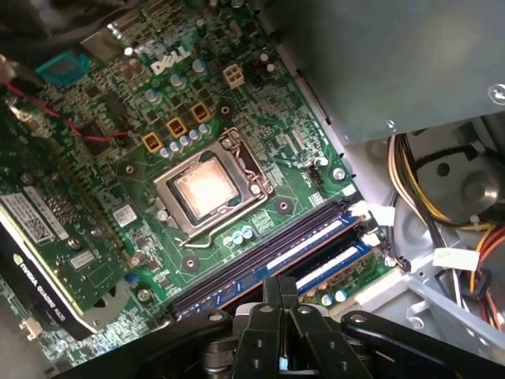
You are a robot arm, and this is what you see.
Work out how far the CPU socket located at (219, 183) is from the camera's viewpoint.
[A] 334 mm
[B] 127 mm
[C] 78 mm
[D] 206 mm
[D] 206 mm
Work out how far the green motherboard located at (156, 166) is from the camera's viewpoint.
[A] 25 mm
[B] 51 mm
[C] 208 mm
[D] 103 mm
[C] 208 mm
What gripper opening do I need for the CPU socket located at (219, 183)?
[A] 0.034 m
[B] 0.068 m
[B] 0.068 m
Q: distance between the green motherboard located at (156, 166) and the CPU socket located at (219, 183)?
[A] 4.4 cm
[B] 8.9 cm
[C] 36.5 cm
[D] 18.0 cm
[A] 4.4 cm
